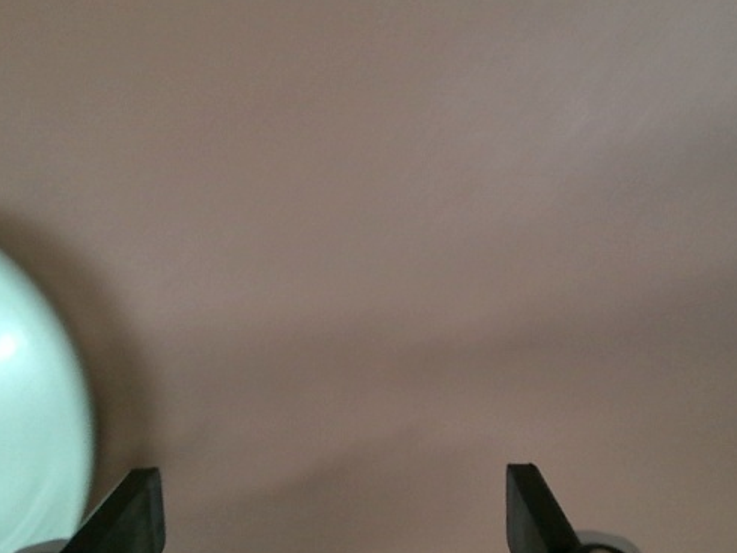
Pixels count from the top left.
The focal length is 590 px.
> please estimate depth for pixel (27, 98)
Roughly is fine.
I'd estimate 26 cm.
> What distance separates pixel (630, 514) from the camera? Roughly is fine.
Its depth is about 25 cm.
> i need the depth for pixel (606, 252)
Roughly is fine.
Approximately 24 cm.
